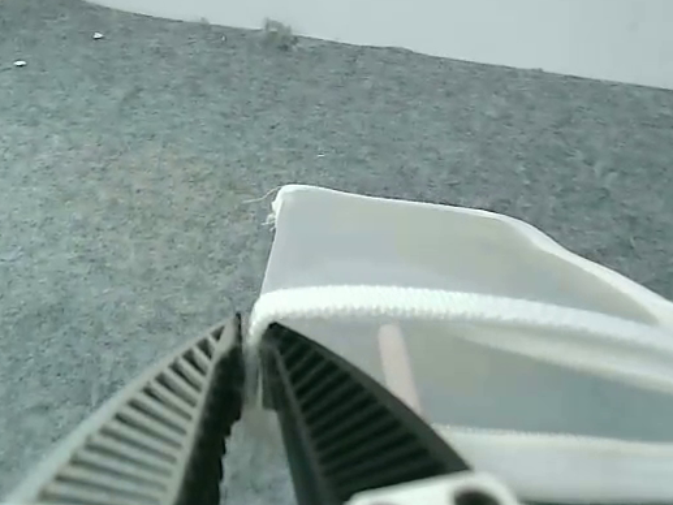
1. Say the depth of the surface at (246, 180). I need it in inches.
approximately 13.4 inches
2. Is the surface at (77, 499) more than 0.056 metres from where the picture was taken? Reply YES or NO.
YES
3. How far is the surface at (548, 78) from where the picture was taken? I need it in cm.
approximately 42.9 centimetres
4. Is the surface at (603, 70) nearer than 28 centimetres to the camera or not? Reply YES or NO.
NO
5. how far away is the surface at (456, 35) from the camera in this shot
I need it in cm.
approximately 46.5 centimetres
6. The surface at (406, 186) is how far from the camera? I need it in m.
approximately 0.342 metres
